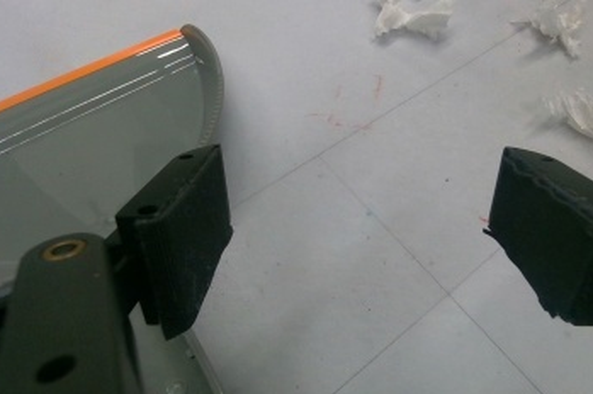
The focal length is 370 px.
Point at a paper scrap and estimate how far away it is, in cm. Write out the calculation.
Location: (423, 21)
Edges: (378, 19), (447, 19)
Span in the image = 447 - 378 = 69 px
Actual span ≈ 4.5 cm
Distance = focal length × actual span / span in the image = 370 × 4.5 / 69 = 24.1 cm
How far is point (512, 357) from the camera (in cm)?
14.3
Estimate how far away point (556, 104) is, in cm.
20.6
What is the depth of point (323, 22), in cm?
24.9
